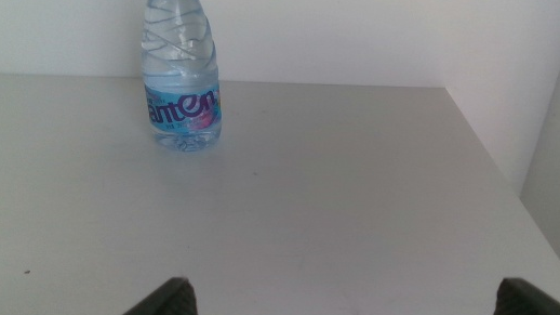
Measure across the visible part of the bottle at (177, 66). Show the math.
Physical size ≈ 6.5 cm
Edge pixels: (142, 71), (215, 62)
Size in the image = √((215 − 142)² + (71 − 62)²) = 74 px
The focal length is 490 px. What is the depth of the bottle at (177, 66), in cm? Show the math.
Distance = focal length × physical size ÷ size in the image = 490 × 6.5 ÷ 74 = 43.0 cm
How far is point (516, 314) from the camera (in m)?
0.104
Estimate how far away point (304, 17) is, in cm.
59.6
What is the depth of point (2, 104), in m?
0.552
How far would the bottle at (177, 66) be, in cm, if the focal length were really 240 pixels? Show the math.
Distance = focal length × physical size ÷ size in the image = 240 × 6.5 ÷ 74 = 21.1 cm
